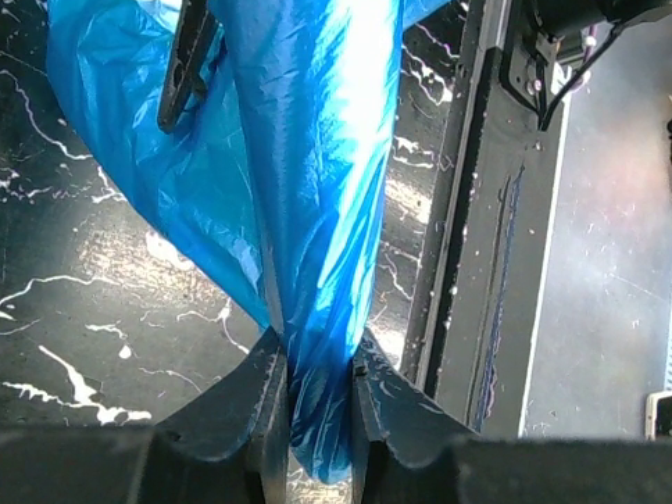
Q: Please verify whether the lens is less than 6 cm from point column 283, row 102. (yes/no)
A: no
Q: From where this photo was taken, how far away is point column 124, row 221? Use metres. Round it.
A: The depth is 0.27 m.
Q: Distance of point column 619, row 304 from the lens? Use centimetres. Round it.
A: Point column 619, row 304 sits about 63 cm away.
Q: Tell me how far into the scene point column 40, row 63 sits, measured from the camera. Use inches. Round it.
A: About 10 in.
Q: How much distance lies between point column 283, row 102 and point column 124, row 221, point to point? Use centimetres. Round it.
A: My estimate is 20 cm.
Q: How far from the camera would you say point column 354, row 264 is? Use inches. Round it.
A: Around 4 in.
